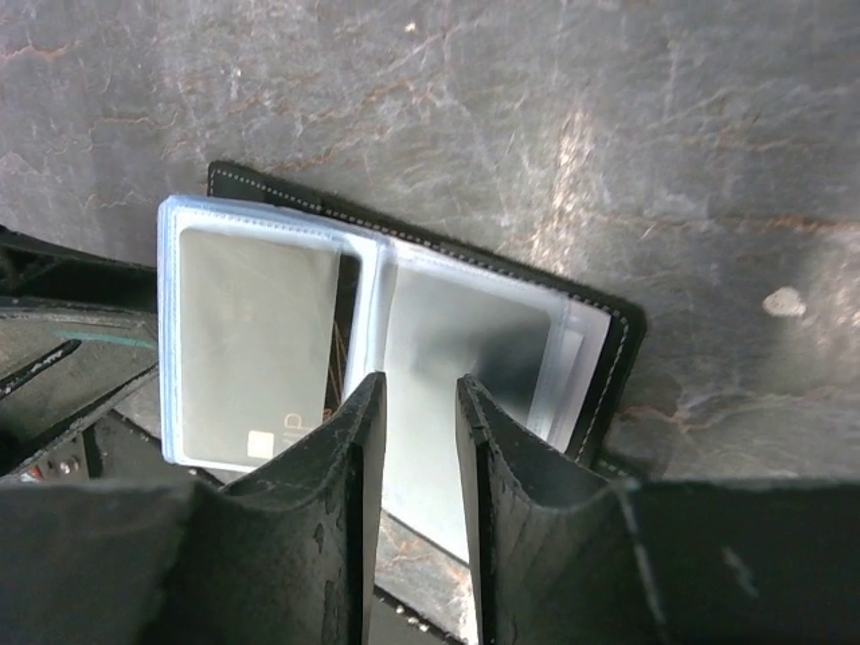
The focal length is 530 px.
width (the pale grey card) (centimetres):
5
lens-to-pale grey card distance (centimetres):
17
